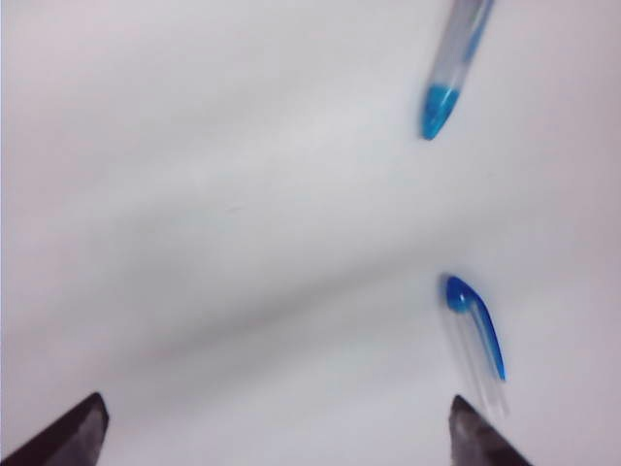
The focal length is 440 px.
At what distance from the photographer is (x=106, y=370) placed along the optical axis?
171 millimetres

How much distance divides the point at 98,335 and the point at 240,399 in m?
0.060

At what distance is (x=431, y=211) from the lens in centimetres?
16.7

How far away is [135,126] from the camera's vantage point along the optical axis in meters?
0.147

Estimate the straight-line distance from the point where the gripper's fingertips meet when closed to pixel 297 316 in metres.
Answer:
0.078

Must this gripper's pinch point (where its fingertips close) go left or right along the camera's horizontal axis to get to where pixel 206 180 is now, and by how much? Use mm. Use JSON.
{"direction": "left", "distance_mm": 30}

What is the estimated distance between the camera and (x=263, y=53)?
5.69 inches

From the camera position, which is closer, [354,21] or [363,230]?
[354,21]

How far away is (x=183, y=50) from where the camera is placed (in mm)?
142

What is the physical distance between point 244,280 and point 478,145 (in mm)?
100

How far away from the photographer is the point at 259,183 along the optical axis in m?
0.157

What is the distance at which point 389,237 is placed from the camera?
168 mm

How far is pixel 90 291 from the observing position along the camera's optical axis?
16.2 centimetres

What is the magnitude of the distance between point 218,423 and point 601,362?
16.7cm

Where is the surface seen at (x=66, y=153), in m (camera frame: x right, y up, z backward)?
(-0.084, 0.027, -0.147)

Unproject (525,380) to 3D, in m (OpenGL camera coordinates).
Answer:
(0.090, -0.063, -0.192)

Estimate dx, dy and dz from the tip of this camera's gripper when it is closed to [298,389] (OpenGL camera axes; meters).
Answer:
(0.001, -0.026, -0.087)

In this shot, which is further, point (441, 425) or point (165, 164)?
point (165, 164)

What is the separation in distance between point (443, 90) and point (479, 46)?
20 mm

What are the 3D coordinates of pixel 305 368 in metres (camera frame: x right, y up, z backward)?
(-0.006, -0.055, -0.180)

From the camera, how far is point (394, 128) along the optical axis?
0.156 metres

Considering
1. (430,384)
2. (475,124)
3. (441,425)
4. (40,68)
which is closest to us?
(441,425)

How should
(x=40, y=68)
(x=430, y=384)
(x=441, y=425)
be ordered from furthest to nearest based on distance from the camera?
(x=430, y=384), (x=40, y=68), (x=441, y=425)

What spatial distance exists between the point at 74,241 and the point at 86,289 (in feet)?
0.061

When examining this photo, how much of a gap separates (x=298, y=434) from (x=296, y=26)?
159 millimetres

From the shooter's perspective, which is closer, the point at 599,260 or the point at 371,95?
the point at 371,95

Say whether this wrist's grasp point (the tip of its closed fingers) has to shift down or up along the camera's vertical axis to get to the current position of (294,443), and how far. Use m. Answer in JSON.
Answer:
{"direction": "down", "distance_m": 0.051}
